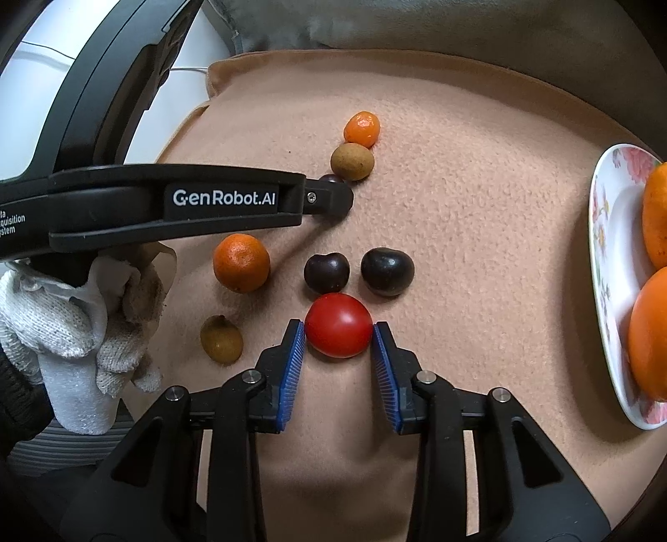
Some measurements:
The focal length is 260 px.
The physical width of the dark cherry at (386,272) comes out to 26 millimetres.
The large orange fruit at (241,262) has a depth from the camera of 144 millimetres.
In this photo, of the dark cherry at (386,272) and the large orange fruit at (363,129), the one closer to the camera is the dark cherry.
